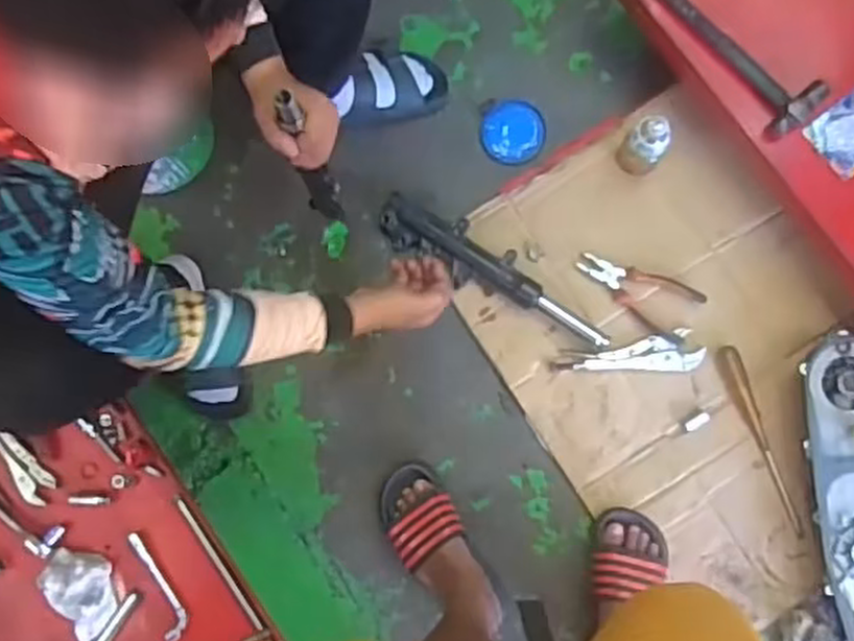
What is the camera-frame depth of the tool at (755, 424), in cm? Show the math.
Edges: (722, 346), (799, 537)
Actual span parallel to the image plane ~ 32.2 cm
Span in the image = sqrt((799 - 722)**2 + (537 - 346)**2) = 206 px
Focal length ~ 810 px
Depth = focal length * actual span / span in the image = 810 * 32.2 / 206 = 126.6 cm
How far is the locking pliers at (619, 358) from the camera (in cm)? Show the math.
Edges: (550, 361), (706, 348)
Actual span parallel to the image plane ~ 24.9 cm
Span in the image = sqrt((706 - 550)**2 + (361 - 348)**2) = 157 px
Depth = focal length * actual span / span in the image = 810 * 24.9 / 157 = 128.5 cm
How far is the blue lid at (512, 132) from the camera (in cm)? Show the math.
Edges: (479, 132), (546, 132)
Actual span parallel to the image plane ~ 11.3 cm
Span in the image = 546 - 479 = 67 px
Depth = focal length * actual span / span in the image = 810 * 11.3 / 67 = 136.6 cm
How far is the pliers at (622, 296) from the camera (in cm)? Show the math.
Edges: (575, 264), (706, 300)
Actual span parallel to the image plane ~ 21.9 cm
Span in the image = sqrt((706 - 575)**2 + (300 - 264)**2) = 136 px
Depth = focal length * actual span / span in the image = 810 * 21.9 / 136 = 130.4 cm
